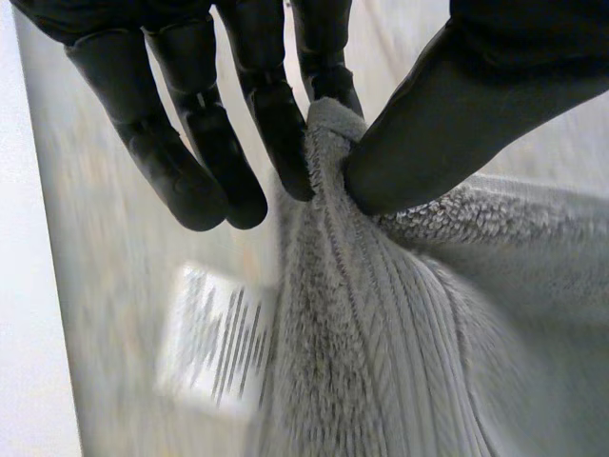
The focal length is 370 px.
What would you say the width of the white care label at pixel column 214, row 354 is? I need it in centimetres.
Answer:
14.4 centimetres
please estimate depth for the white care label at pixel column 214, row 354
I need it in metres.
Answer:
0.507 metres
